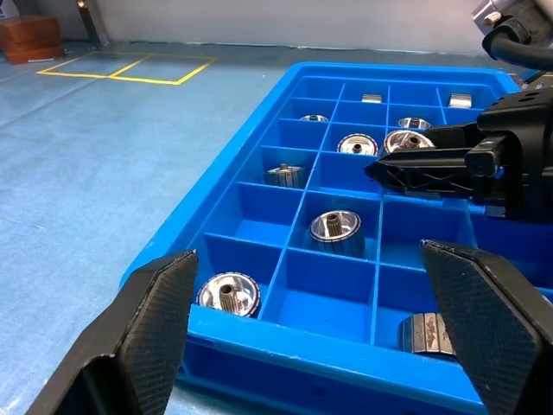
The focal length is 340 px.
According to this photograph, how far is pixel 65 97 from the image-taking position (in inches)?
20.74

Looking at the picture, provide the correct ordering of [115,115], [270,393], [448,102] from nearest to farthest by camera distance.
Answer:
[270,393]
[448,102]
[115,115]

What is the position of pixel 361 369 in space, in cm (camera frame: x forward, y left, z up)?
(12.0, -3.0, -5.7)

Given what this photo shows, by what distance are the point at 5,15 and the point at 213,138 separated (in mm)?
750

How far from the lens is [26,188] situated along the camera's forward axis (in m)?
0.332

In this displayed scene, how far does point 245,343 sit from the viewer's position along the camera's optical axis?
0.131 metres

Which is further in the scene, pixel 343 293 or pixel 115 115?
pixel 115 115

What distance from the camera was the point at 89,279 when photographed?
236 mm

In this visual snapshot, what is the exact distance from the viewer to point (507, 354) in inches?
2.58

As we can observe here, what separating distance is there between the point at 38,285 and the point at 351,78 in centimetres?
34.7

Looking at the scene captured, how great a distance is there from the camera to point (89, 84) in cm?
56.8

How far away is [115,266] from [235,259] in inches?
3.94

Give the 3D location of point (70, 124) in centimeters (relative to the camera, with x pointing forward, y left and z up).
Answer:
(44.9, 27.8, 11.5)

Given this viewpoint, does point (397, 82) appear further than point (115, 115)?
No

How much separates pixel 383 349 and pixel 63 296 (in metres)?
0.209

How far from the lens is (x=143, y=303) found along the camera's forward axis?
0.228 feet

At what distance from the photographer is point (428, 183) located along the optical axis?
0.618ft

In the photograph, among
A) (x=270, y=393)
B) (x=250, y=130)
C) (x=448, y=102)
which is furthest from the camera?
(x=448, y=102)

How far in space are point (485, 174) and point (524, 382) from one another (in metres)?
0.118

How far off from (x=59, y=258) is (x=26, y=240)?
44 millimetres

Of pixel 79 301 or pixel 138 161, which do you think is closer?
pixel 79 301

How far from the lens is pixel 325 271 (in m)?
0.195

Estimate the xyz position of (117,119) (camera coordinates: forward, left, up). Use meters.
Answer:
(0.452, 0.215, 0.121)
